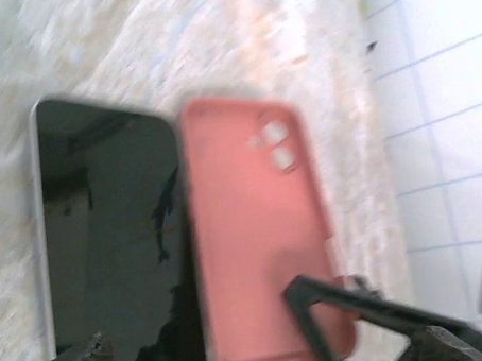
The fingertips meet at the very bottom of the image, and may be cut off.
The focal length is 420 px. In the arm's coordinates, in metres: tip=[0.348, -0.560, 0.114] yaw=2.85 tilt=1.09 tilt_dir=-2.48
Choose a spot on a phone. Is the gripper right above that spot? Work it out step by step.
Phone: pixel (120, 280)
Where the gripper would land: (70, 352)
Error right in the picture ≈ 0.014 m
Error up in the picture ≈ 0.028 m
Picture right, in the arm's axes = (cos(yaw), sin(yaw)) = (cos(2.85), sin(2.85)) = (-0.958, 0.287)
Picture up, in the arm's axes = (-sin(yaw), cos(yaw)) = (-0.287, -0.958)
Move = error right × picture right + error up × picture up = 0.014 × (-0.958, 0.287) + 0.028 × (-0.287, -0.958) = (-0.021, -0.023) m
New position = tip + move = (0.348, -0.560) + (-0.021, -0.023) = (0.327, -0.583) m
Distance to move = √((-0.021)² + (-0.023)²) = 0.031 m
Lined up (within 0.02 m)? 0.031 ≥ 0.02, so no
